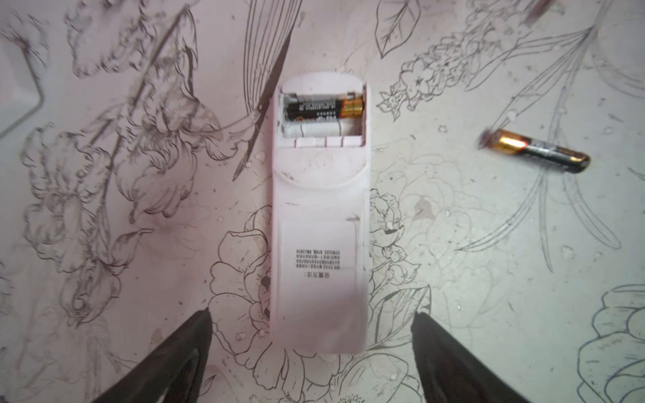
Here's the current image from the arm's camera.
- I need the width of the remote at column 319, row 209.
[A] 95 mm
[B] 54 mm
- B
